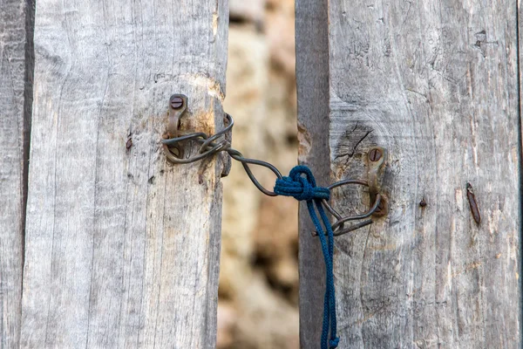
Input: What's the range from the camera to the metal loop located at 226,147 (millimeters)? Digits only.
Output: 659
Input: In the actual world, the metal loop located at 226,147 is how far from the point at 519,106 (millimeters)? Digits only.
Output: 222
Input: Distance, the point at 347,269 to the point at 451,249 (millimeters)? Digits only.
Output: 77
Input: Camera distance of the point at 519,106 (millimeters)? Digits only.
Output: 708
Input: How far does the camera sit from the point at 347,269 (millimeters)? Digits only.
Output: 696
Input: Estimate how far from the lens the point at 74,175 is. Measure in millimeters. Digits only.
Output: 672
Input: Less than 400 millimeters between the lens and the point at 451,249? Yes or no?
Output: no
